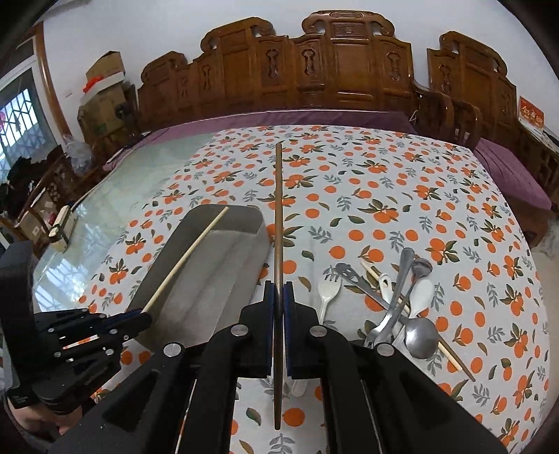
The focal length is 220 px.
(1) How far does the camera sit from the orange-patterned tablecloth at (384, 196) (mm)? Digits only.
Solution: 336
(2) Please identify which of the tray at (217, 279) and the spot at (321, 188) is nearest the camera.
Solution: tray at (217, 279)
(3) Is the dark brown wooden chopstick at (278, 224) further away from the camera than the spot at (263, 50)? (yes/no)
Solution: no
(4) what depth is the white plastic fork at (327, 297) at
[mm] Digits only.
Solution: 232
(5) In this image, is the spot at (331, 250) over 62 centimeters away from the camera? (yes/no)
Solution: no
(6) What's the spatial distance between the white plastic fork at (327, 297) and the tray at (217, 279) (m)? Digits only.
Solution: 0.142
